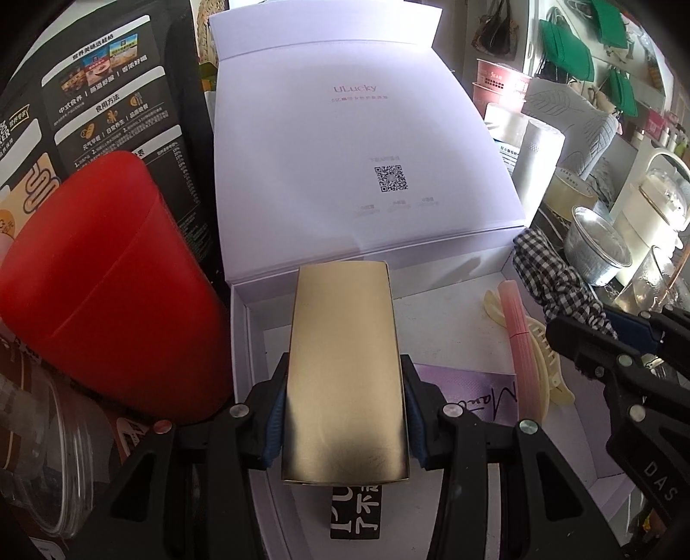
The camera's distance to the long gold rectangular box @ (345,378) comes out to ten centimetres.
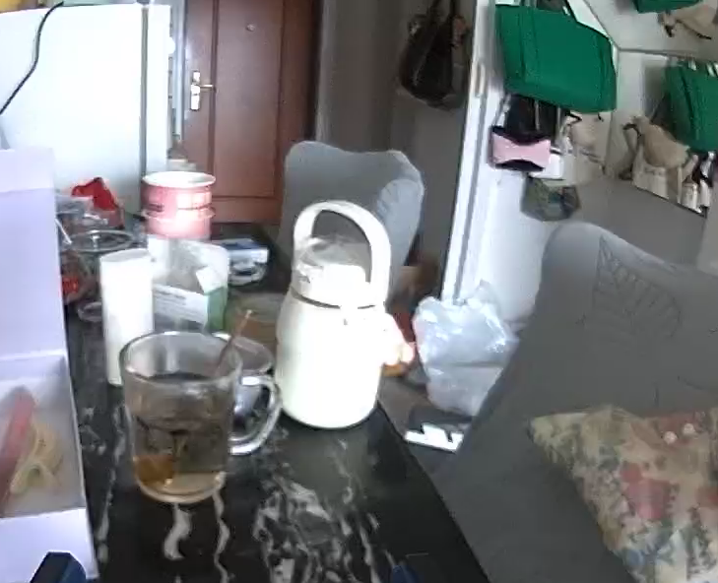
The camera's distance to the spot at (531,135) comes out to two hundred one centimetres.
